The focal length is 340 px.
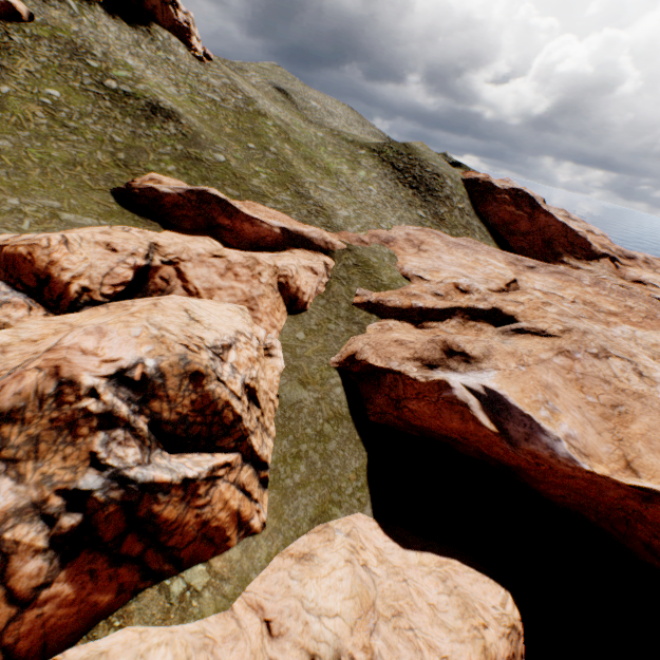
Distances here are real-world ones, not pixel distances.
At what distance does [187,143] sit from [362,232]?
19.8 meters

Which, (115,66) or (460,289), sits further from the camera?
(115,66)

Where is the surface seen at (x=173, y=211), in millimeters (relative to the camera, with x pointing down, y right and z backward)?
(-9446, -12457, -26720)

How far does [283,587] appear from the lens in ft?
42.3

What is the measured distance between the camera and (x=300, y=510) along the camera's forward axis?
16.4 metres

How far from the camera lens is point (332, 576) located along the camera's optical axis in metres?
13.3

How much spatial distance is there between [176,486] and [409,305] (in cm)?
2112

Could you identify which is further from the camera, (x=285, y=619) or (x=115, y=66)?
(x=115, y=66)

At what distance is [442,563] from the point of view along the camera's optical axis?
15979mm

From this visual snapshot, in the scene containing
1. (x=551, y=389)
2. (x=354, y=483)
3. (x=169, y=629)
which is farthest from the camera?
(x=551, y=389)

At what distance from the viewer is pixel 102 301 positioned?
17.9 m

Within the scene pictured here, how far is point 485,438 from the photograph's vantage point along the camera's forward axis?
59.2ft

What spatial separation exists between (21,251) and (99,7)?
42405 millimetres

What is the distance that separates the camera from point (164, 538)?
461 inches

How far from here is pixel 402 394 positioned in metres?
20.0

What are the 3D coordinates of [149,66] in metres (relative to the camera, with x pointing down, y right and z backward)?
(-31.66, -21.64, -40.01)

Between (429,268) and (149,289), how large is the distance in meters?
25.1

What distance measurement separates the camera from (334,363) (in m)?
23.2

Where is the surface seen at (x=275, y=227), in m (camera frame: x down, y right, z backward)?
(-8.43, -4.52, -27.61)

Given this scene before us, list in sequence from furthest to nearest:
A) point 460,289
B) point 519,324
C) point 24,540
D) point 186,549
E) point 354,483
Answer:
point 460,289 → point 519,324 → point 354,483 → point 186,549 → point 24,540

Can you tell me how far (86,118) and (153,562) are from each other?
36091 millimetres

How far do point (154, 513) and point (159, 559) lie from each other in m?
1.90

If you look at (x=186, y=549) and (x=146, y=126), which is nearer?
(x=186, y=549)
